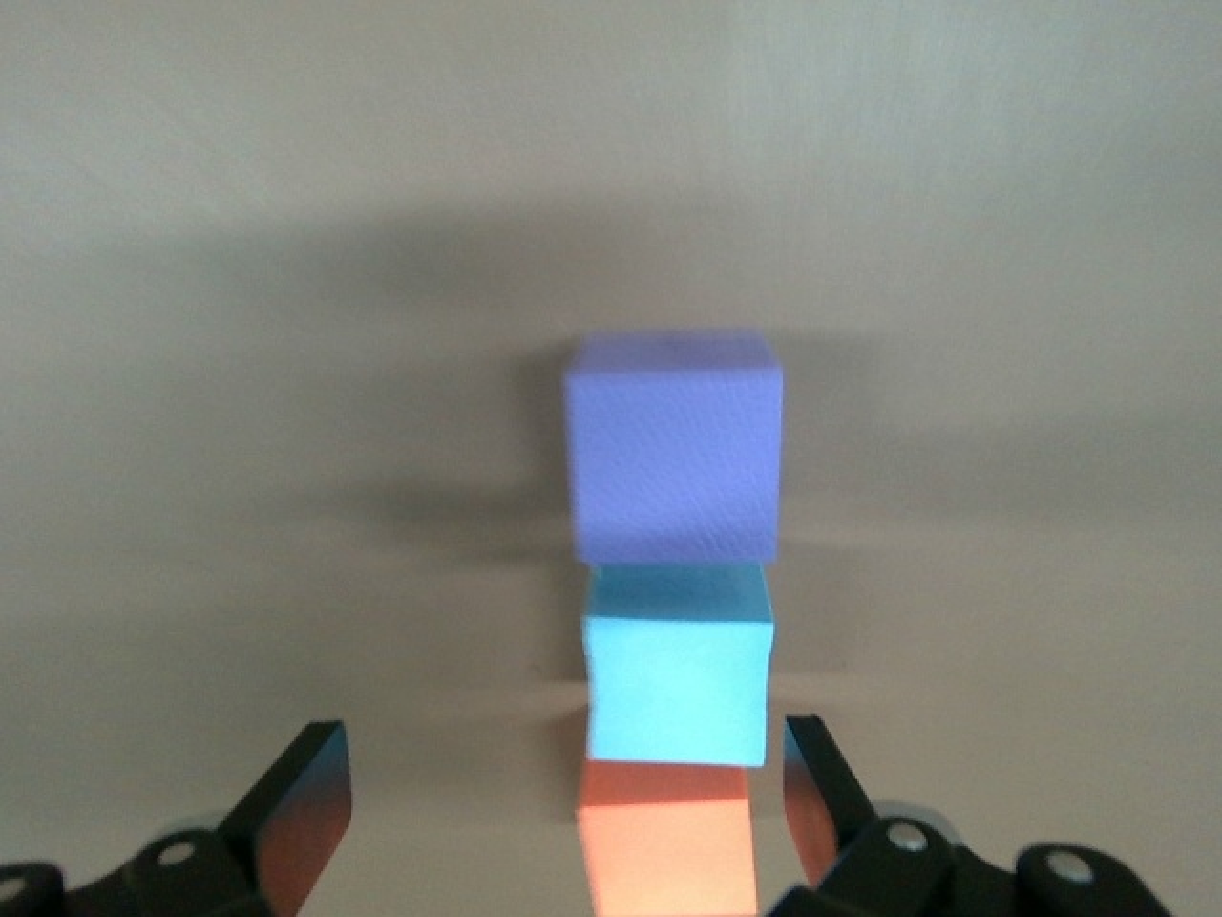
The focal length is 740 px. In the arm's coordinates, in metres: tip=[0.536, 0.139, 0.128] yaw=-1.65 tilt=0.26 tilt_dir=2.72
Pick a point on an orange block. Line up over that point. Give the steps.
Orange block: at (663, 830)
Where the gripper would land: (601, 558)
Gap right in the picture ≈ 0.021 m
Gap up in the picture ≈ -0.117 m
Picture right, in the arm's axes = (cos(yaw), sin(yaw)) = (cos(-1.65), sin(-1.65)) = (-0.079, -0.997)
Picture up, in the arm's axes = (-sin(yaw), cos(yaw)) = (0.997, -0.079)
Move = gap right × picture right + gap up × picture up = 0.021 × (-0.079, -0.997) + (-0.117) × (0.997, -0.079) = (-0.118, -0.012) m
New position = tip + move = (0.536, 0.139) + (-0.118, -0.012) = (0.418, 0.127) m
Distance to move = √((-0.118)² + (-0.012)²) = 0.119 m
Lined up to begin with (within 0.02 m)? 0.119 ≥ 0.02, so no
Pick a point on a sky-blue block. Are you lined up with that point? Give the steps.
Sky-blue block: at (676, 635)
Where the gripper would land: (601, 558)
Gap right in the picture ≈ 0.024 m
Gap up in the picture ≈ -0.016 m
Picture right, in the arm's axes = (cos(yaw), sin(yaw)) = (cos(-1.65), sin(-1.65)) = (-0.079, -0.997)
Picture up, in the arm's axes = (-sin(yaw), cos(yaw)) = (0.997, -0.079)
Move = gap right × picture right + gap up × picture up = 0.024 × (-0.079, -0.997) + (-0.016) × (0.997, -0.079) = (-0.018, -0.023) m
New position = tip + move = (0.536, 0.139) + (-0.018, -0.023) = (0.518, 0.116) m
Distance to move = √((-0.018)² + (-0.023)²) = 0.029 m
Lined up (within 0.02 m)? 0.029 ≥ 0.02, so no
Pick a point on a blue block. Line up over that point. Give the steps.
Blue block: at (673, 409)
Where the gripper would land: (601, 558)
Gap right in the picture ≈ 0.022 m
Gap up in the picture ≈ 0.051 m
Picture right, in the arm's axes = (cos(yaw), sin(yaw)) = (cos(-1.65), sin(-1.65)) = (-0.079, -0.997)
Picture up, in the arm's axes = (-sin(yaw), cos(yaw)) = (0.997, -0.079)
Move = gap right × picture right + gap up × picture up = 0.022 × (-0.079, -0.997) + 0.051 × (0.997, -0.079) = (0.049, -0.026) m
New position = tip + move = (0.536, 0.139) + (0.049, -0.026) = (0.585, 0.113) m
Distance to move = √(0.049² + (-0.026)²) = 0.055 m
Lined up to begin with (within 0.02 m)? 0.055 ≥ 0.02, so no
